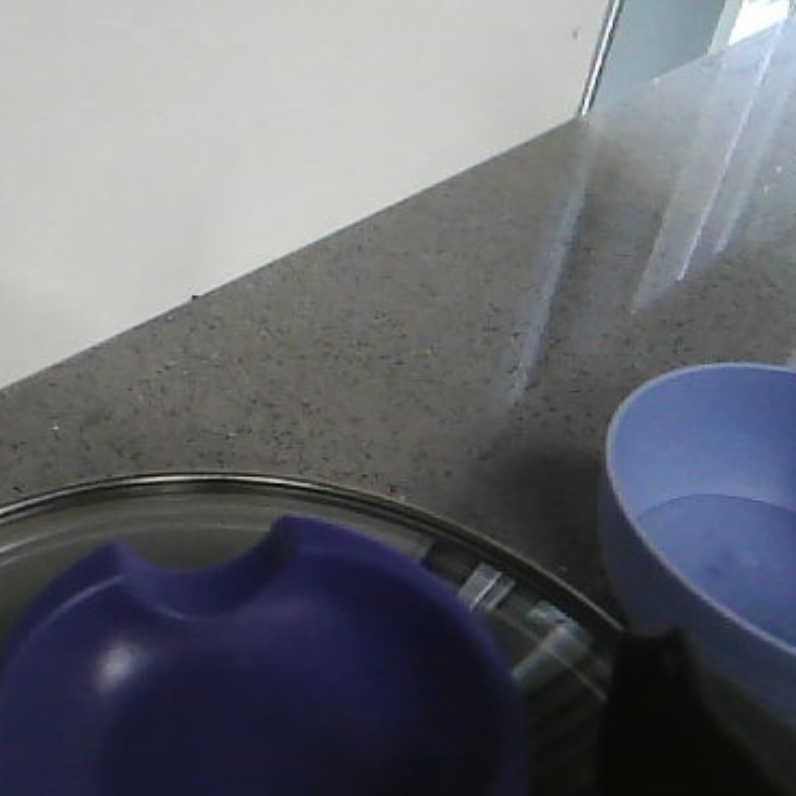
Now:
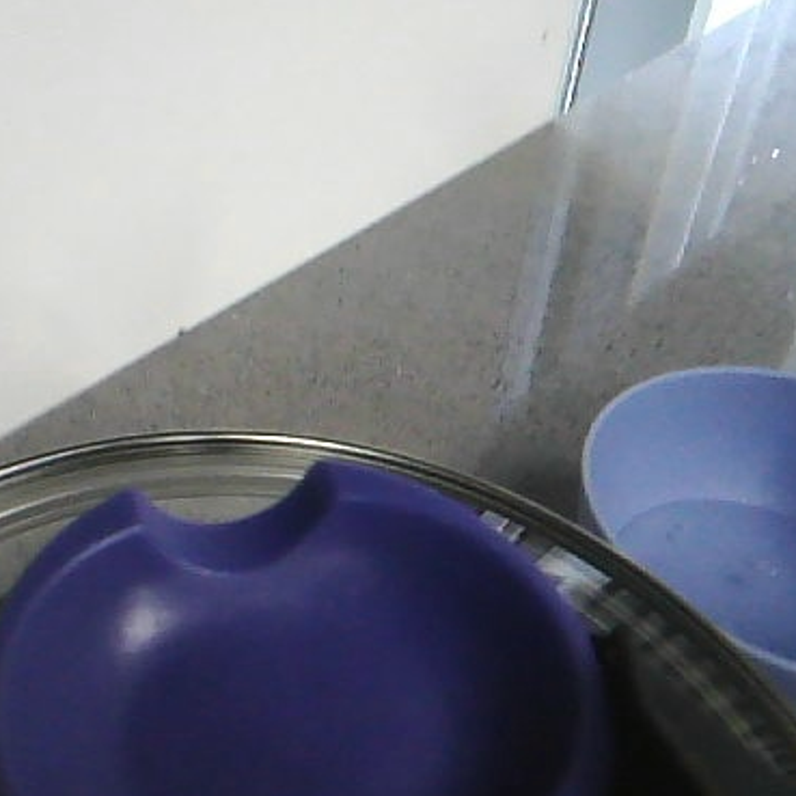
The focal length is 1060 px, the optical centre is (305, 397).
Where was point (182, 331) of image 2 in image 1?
[195, 296]
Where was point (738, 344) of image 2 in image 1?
[757, 346]
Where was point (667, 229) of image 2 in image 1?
[689, 230]
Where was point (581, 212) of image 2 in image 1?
[603, 208]
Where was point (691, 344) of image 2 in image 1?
[710, 343]
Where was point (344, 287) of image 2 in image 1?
[361, 265]
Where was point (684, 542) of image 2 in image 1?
[699, 536]
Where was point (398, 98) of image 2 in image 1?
[426, 78]
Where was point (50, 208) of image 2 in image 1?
[73, 155]
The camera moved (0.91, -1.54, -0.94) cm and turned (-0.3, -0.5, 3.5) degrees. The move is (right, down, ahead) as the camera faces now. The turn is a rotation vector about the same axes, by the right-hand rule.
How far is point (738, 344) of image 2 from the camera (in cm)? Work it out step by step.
Match in image 1: (757, 346)
Lens distortion: small
Corrected for the turn = (757, 346) rotated by (0.3, 0.5, -3.5) degrees = (764, 312)
Disparity in y = 312 - 344 = -32 px
Pixels from centre = 312 - 397 = -85 px
Depth = (focal length · move down - pixels from centre · move ahead) / disparity = (1060 · (-1.54) - (-85) · (-0.94)) / (-32) = (-1632.4 - 79.9) / (-32) = -1712.3 / (-32) = 53.5 cm
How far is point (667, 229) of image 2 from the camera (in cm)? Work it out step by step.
Match in image 1: (689, 230)
Lens distortion: small
Corrected for the turn = (689, 230) rotated by (0.3, 0.5, -3.5) degrees = (689, 200)
Disparity in y = 200 - 229 = -29 px
Pixels from centre = 200 - 397 = -197 px
Depth = (focal length · move down - pixels from centre · move ahead) / disparity = (1060 · (-1.54) - (-197) · (-0.94)) / (-29) = (-1632.4 - 185.18) / (-29) = -1817.58 / (-29) = 62.7 cm
